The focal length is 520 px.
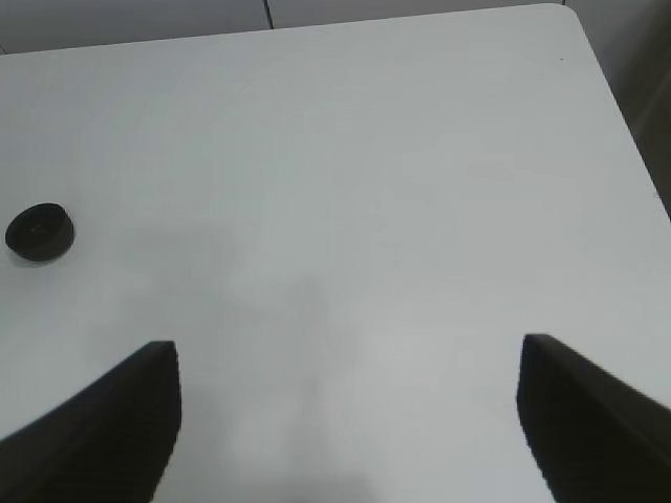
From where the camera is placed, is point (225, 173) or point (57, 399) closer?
point (57, 399)

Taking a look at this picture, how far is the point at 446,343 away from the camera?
367 mm

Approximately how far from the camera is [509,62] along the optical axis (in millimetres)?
530

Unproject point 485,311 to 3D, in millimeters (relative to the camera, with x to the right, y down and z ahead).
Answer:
(108, 56, 379)

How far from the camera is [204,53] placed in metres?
0.568

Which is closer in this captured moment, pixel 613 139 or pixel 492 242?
pixel 492 242

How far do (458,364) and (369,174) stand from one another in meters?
0.181

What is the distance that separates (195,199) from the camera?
455mm

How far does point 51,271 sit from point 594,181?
447 mm

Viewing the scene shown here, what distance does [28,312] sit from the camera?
40.1 cm

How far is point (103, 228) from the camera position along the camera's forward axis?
443 millimetres

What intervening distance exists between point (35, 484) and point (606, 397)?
0.280 ft

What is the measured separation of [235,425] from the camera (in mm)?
345

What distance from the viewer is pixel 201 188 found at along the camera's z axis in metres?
0.462

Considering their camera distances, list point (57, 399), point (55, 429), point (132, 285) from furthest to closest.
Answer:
point (132, 285)
point (57, 399)
point (55, 429)

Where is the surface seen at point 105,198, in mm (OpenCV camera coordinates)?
(-201, -31, 462)

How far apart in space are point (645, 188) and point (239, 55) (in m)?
0.409
